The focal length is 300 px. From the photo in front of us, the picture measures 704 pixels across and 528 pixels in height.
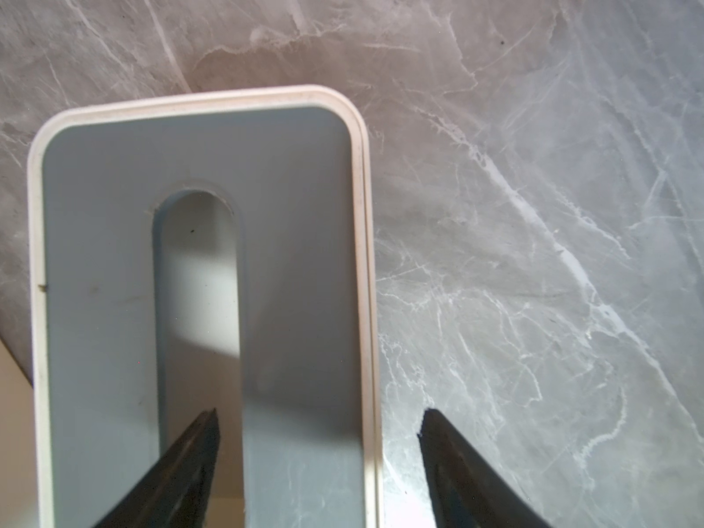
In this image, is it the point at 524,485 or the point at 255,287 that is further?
the point at 524,485

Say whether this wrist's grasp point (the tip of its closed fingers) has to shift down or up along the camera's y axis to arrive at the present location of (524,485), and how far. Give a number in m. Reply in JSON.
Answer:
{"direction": "down", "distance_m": 0.056}

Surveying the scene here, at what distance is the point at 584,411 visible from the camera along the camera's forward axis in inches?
6.32

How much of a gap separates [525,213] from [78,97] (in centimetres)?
25.1

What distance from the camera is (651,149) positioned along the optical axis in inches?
6.31

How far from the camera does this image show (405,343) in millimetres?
158

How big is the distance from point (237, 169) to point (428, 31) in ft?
0.42

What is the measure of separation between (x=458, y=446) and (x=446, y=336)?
81mm

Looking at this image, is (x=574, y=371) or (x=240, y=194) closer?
(x=240, y=194)

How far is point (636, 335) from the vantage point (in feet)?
0.53

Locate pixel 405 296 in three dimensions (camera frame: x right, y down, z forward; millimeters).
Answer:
(27, 16, 158)

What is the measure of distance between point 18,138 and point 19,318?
9.8 cm

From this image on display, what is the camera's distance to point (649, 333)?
0.528 feet

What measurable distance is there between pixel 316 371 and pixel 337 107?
82mm

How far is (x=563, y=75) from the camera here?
0.521ft

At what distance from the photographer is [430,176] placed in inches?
6.19

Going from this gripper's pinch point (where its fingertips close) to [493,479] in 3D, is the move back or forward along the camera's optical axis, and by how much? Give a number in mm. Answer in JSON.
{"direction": "back", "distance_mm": 24}

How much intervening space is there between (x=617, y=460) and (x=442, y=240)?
13.2cm

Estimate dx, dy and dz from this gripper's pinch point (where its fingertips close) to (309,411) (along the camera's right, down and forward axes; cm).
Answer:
(-0.5, -0.4, 0.2)

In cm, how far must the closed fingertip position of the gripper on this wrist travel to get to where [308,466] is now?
1.5

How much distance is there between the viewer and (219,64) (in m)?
0.15

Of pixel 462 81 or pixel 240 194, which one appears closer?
pixel 240 194

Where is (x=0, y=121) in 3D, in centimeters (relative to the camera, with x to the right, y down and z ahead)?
(-20.7, -7.8, 15.1)

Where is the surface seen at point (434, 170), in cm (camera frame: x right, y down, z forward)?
(4.1, -4.6, 15.7)

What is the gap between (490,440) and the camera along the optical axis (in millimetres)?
160
